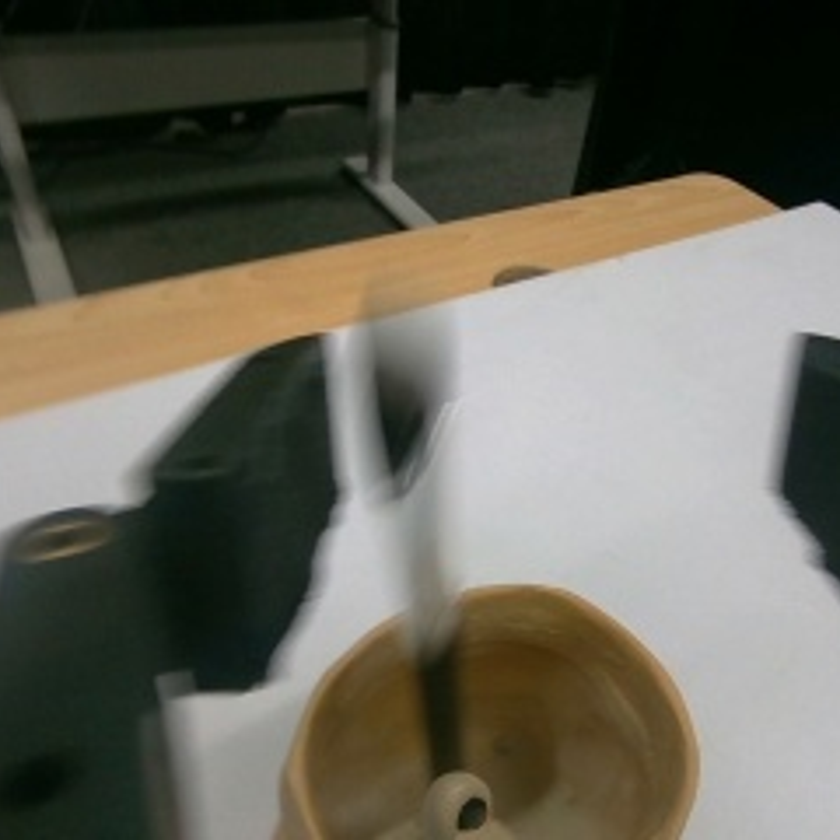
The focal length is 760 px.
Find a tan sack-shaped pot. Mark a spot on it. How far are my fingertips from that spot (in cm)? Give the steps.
Where the fingertips would meet: pixel (575, 433), depth ≈ 11.2 cm
Tan sack-shaped pot: pixel (575, 726), depth ≈ 18.6 cm
Ahead = object depth − fingertip depth = 18.6 − 11.2 = 7.4 cm
Right of the fingertips ≈ 0.7 cm
Down from the fingertips ≈ 7.3 cm
Total distance = √(ahead² + right² + down²) = √(7.4² + 0.7² + 7.3²) = 10.4 cm
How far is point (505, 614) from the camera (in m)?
0.17
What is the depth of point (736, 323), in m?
0.41
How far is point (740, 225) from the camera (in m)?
0.50
